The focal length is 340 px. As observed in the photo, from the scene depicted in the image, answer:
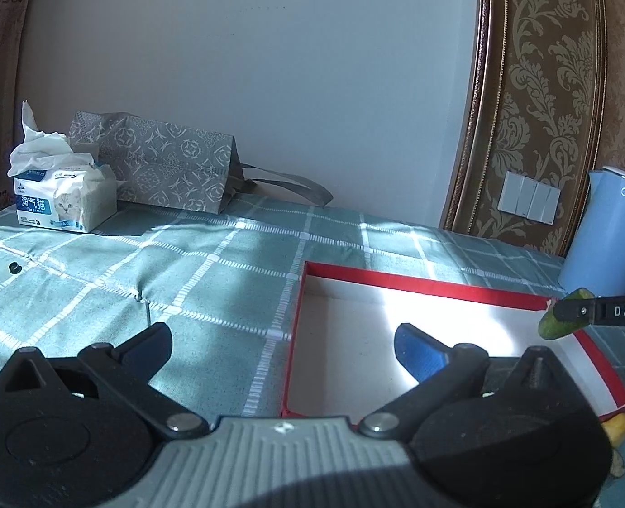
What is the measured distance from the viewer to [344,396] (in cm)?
21.7

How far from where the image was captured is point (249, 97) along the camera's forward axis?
0.683m

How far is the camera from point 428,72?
62.8 centimetres

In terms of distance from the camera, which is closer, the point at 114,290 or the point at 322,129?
the point at 114,290

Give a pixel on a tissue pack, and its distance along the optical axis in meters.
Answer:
[64,200], 0.327 meters

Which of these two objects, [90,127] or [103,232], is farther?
[90,127]

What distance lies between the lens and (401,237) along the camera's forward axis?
0.538m

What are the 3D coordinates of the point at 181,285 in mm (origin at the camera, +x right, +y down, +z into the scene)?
(-124, 31, 303)

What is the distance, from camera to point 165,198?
450 mm

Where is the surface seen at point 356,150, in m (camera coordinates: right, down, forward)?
(0.098, -0.224, 0.712)

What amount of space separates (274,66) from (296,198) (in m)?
0.314

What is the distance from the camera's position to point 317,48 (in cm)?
63.2

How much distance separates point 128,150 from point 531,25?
0.861m

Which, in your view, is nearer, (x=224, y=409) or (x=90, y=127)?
(x=224, y=409)

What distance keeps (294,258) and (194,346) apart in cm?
19.4

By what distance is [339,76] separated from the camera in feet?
2.145

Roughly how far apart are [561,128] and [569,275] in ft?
1.232

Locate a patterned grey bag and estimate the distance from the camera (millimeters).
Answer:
[168, 168], 457 millimeters

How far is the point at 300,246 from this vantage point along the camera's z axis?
0.439 m
